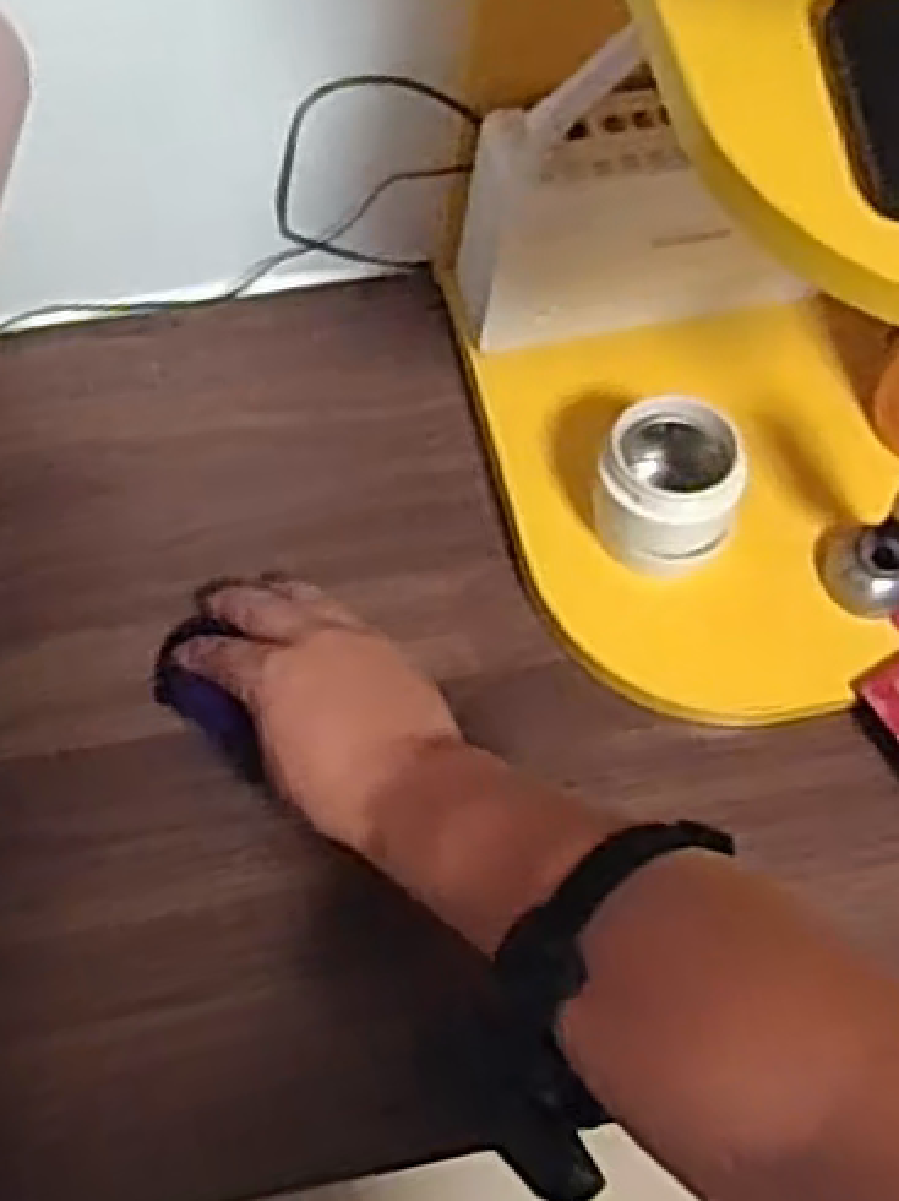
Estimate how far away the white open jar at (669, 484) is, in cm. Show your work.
Edges: (669, 394), (669, 574)
True size ≈ 8.5 cm
Size in the image = 574 - 394 = 180 px
Focal length ≈ 1450 px
Depth = focal length * true size / size in the image = 1450 * 8.5 / 180 = 68.5 cm
